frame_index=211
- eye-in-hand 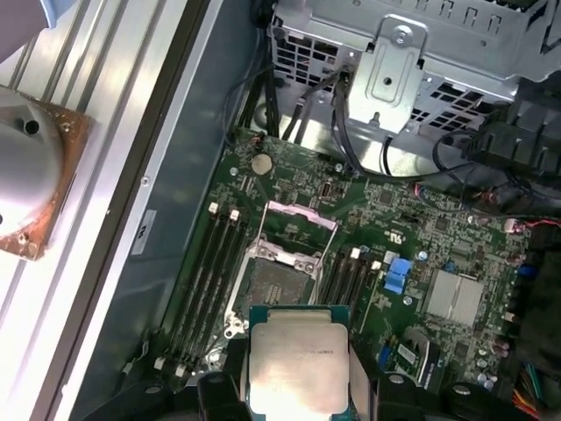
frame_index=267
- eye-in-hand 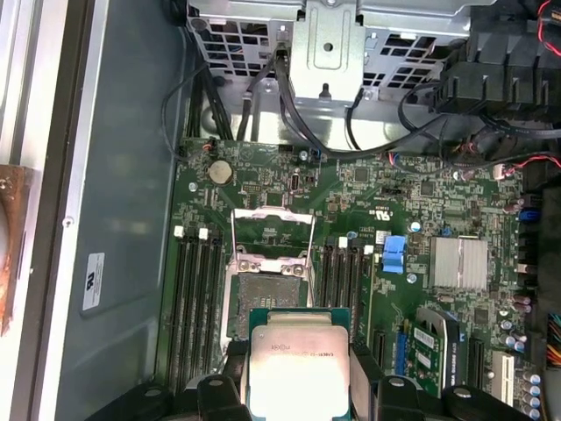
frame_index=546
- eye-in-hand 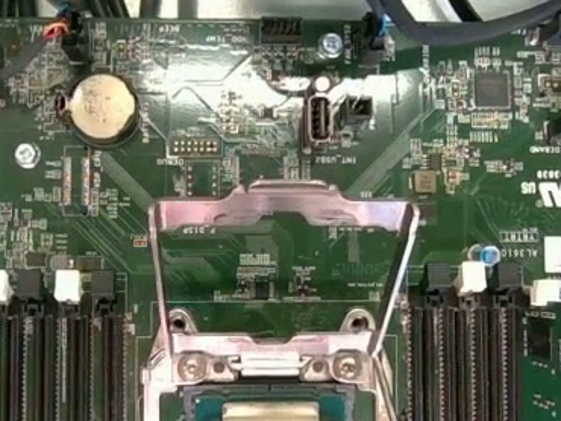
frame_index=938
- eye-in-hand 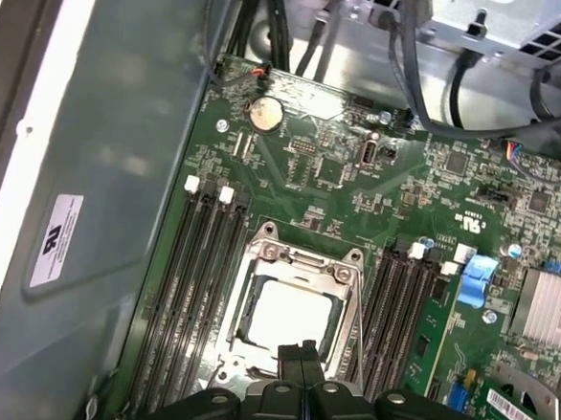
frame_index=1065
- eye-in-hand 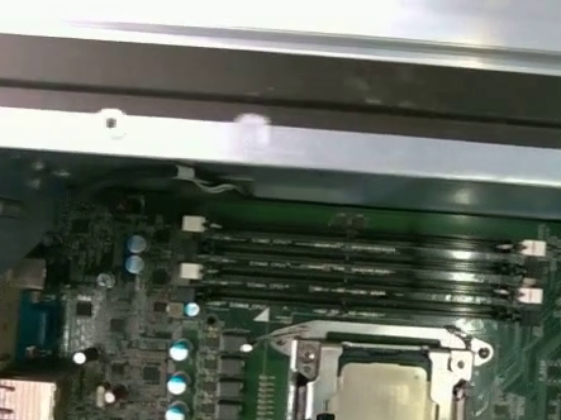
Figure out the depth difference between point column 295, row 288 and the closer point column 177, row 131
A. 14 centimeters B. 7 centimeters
A
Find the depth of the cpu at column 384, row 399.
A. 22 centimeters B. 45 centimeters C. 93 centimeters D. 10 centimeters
A
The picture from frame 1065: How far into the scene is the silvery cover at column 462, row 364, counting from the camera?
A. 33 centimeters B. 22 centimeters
B
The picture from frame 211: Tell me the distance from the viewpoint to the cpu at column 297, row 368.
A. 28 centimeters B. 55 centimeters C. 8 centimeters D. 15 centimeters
D
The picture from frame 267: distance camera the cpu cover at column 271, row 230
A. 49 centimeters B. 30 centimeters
B
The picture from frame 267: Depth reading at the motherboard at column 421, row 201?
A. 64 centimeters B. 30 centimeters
B
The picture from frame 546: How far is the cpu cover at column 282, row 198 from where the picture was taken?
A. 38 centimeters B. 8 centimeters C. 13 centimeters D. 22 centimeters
C
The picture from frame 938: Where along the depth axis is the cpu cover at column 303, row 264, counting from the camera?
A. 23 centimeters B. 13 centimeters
A
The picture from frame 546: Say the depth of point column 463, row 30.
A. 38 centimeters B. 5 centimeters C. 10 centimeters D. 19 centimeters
D
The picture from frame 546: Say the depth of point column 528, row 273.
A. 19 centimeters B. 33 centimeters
A
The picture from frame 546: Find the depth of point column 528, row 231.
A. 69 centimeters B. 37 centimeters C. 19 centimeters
C
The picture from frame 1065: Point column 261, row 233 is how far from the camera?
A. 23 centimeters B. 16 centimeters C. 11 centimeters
A
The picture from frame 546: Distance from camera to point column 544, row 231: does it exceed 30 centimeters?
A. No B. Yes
A
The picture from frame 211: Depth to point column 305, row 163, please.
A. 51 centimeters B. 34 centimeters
B
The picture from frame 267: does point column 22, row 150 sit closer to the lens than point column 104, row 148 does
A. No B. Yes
A
